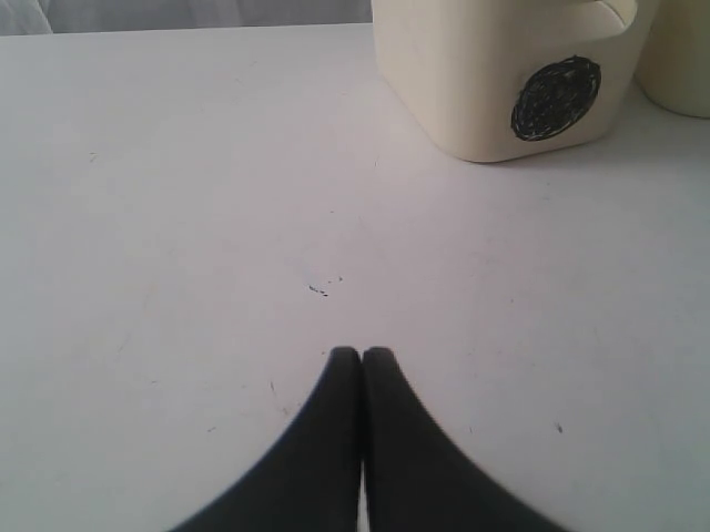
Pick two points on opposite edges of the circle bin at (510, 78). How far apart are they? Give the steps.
Actual size ≈ 20.5 cm
Edges: (388, 81), (629, 81)
Apparent size = 629 - 388 = 241 px
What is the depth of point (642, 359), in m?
0.281
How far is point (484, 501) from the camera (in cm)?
6.5
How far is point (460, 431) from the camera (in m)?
0.253
